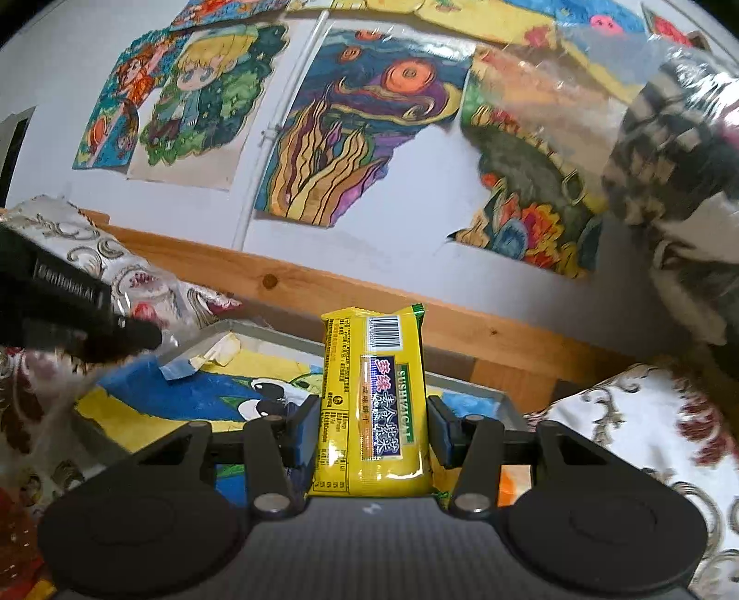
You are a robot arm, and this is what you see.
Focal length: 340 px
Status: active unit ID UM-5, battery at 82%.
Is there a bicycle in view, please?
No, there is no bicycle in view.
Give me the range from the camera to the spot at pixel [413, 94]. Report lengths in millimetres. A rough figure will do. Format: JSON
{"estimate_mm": 451}
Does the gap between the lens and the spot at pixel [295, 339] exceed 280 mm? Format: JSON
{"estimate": true}
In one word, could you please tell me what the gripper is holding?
Packet
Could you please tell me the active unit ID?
UM-5
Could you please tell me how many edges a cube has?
Twelve edges
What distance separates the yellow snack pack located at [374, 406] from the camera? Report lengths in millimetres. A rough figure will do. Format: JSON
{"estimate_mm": 140}
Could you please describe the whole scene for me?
A black gripper is in the foreground, with a grey-edged surface painted in blue and yellow behind it. Patterned white fabric with scrolls and dark red details lies on both sides, next to a wooden beam. Colourful drawings and paintings hang on the white wall above.
